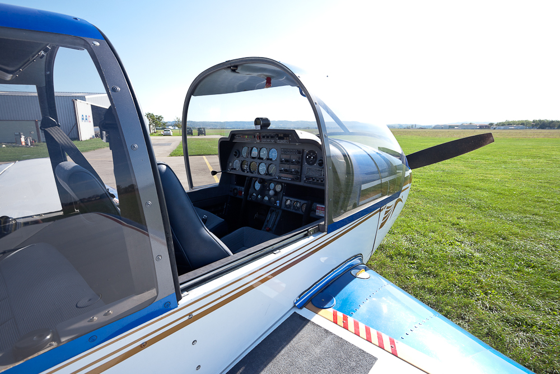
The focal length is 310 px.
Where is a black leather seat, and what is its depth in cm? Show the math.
Location: (195, 230)
Edge pixels: (157, 167), (231, 254)
Span in the image = √((231 − 157)² + (254 − 167)²) = 114 px
Actual span ≈ 56.0 cm
Distance = focal length × actual span / span in the image = 310 × 56.0 / 114 = 152.3 cm
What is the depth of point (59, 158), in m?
1.362
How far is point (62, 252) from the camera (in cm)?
123.5
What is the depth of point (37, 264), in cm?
118.6
